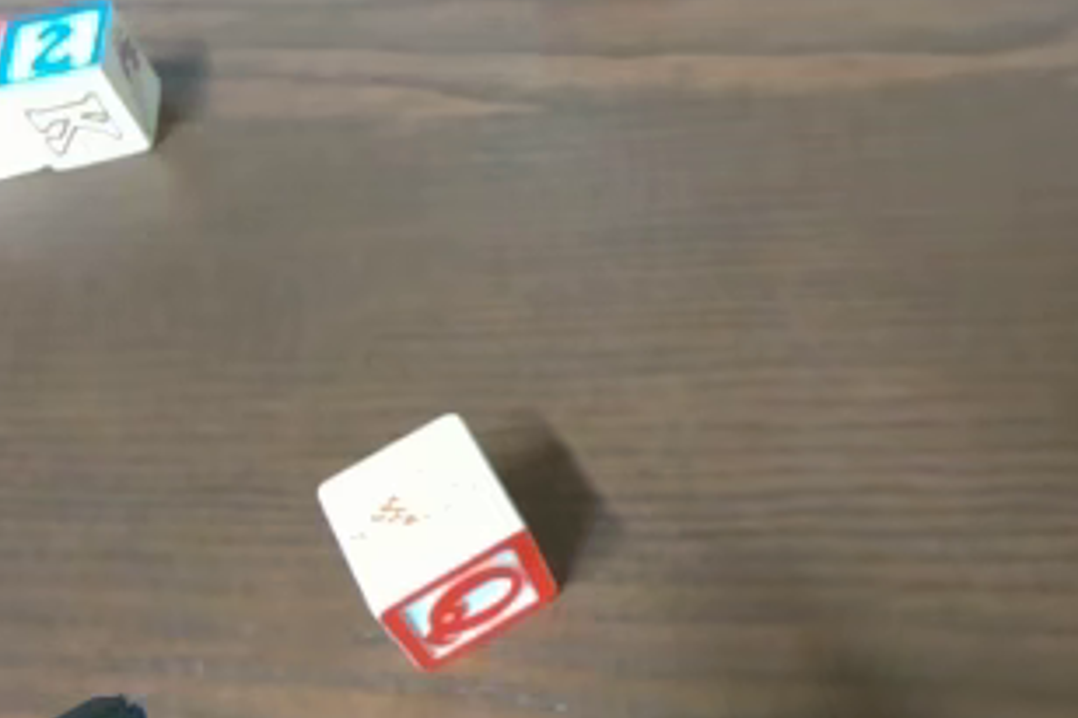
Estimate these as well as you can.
1. Tell me the width of the block at pixel (439, 548) in the real world. (in centimeters) Roughly is fine.
About 3 centimetres
2. camera to the block at pixel (439, 548) distance pls
(in centimeters) Roughly is fine.
About 20 centimetres
